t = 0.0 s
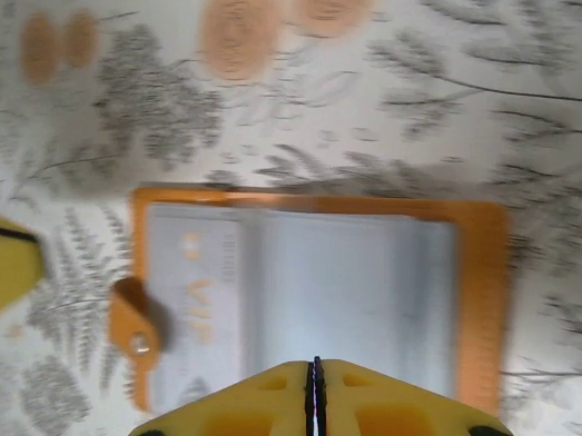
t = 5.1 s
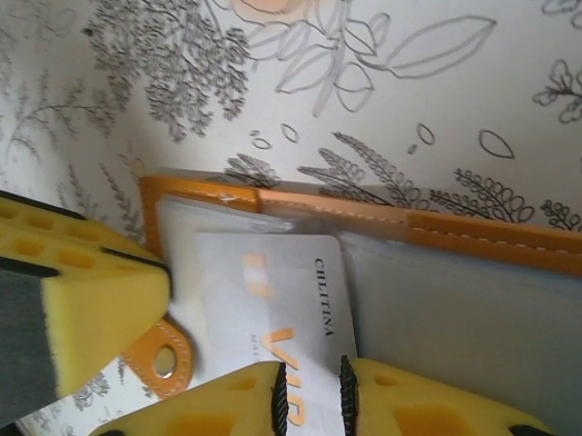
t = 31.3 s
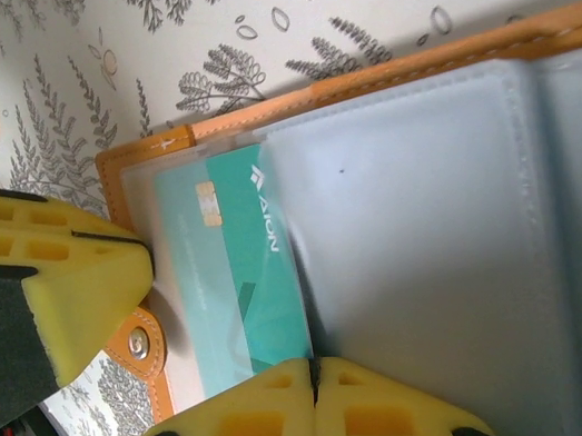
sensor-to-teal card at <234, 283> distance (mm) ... 108
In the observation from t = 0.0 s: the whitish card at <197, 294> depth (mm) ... 177
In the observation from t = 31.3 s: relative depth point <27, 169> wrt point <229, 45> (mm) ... 108
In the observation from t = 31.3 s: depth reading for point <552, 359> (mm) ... 63
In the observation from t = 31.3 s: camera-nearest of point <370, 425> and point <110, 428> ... point <370, 425>
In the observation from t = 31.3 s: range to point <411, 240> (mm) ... 74
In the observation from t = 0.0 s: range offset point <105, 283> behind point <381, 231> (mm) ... 96
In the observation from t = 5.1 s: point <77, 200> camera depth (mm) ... 194
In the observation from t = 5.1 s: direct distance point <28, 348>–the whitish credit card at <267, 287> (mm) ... 61
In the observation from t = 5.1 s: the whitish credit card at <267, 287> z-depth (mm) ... 111
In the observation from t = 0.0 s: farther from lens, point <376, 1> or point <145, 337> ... point <145, 337>
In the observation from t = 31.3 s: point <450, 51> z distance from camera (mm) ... 67
